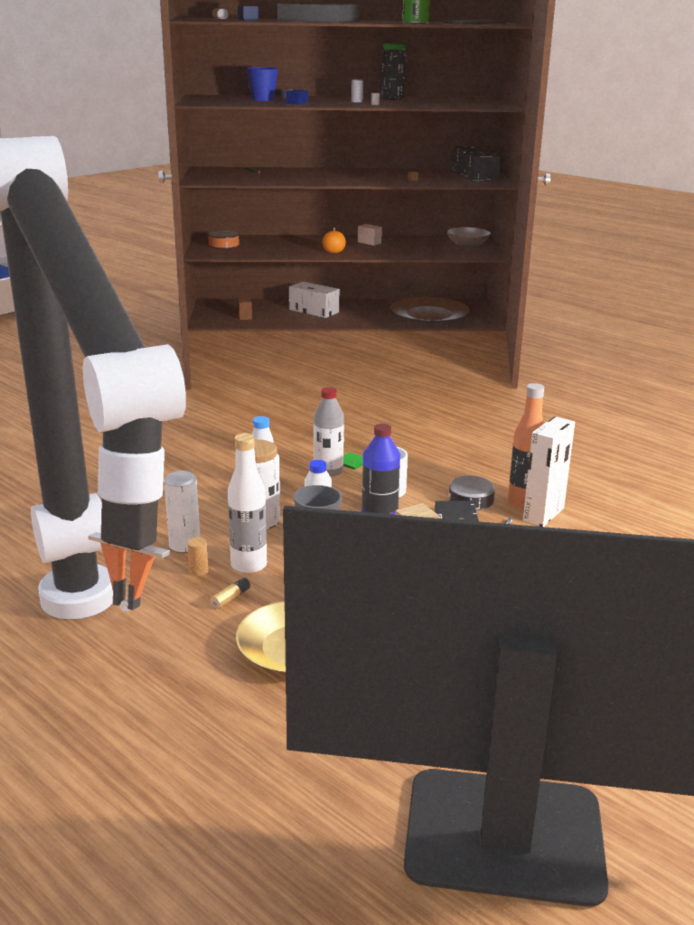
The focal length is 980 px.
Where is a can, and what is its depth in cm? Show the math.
Location: (182, 509)
Opposite edges: (179, 470), (184, 552)
Span in pixels = sqrt((184 - 179)^2 + (552 - 470)^2) = 82 px
True span ≈ 14.0 cm
Depth = focal length * true span / span in pixels = 980 * 14.0 / 82 = 167.3 cm
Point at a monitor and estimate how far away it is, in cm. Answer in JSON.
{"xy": [493, 682], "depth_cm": 101.7}
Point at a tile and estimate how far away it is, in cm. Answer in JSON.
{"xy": [352, 461], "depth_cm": 196.9}
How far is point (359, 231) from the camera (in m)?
2.810
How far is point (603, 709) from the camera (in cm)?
101.3
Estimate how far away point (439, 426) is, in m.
2.144
